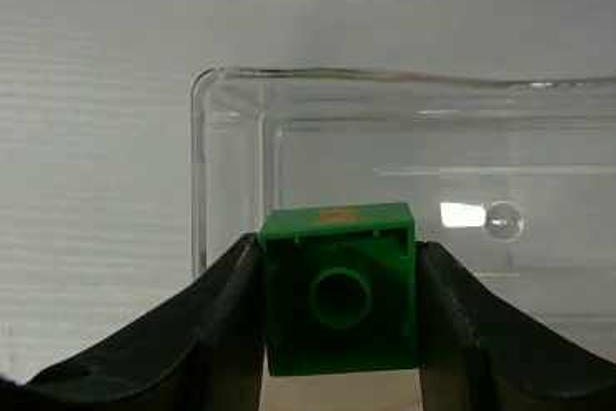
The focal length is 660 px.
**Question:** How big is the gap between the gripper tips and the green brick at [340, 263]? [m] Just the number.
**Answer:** 0.019

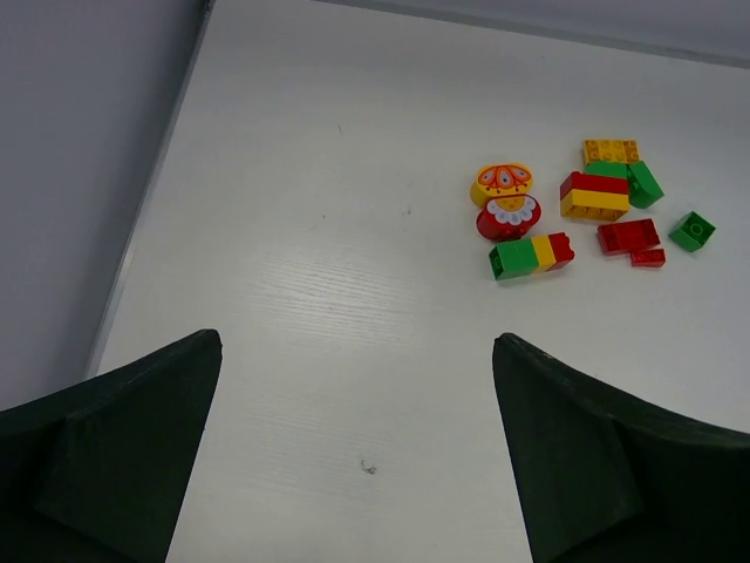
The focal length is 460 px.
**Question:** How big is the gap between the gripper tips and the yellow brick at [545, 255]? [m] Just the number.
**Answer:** 0.378

